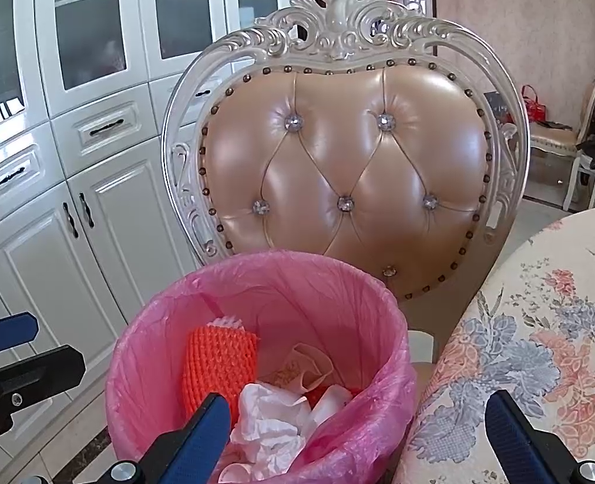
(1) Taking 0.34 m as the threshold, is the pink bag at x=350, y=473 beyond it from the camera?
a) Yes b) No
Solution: b)
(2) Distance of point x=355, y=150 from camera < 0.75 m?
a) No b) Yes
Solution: b)
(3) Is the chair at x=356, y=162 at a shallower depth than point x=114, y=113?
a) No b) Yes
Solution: b)
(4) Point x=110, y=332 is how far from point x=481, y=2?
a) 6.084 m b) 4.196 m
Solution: b)
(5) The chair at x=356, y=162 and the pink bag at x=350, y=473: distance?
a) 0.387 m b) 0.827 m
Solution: a)
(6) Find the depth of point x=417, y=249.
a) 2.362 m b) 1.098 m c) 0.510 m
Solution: c)
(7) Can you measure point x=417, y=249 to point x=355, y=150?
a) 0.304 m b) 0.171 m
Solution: b)
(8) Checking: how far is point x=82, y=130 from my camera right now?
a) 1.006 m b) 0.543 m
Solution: a)
